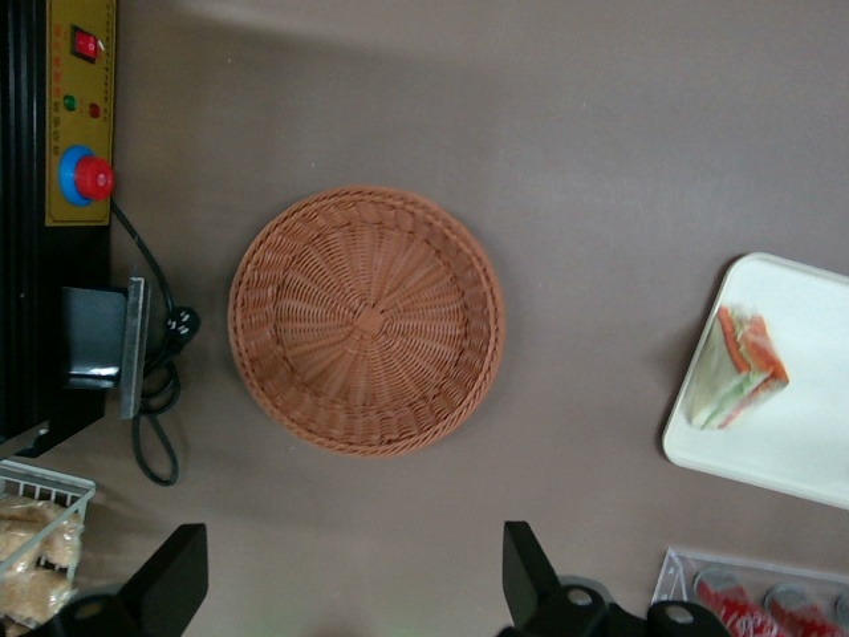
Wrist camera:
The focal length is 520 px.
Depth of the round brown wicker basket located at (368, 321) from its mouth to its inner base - 4.5 centimetres
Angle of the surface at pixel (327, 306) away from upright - 90 degrees
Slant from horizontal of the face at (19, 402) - 64 degrees
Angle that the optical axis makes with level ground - 79 degrees
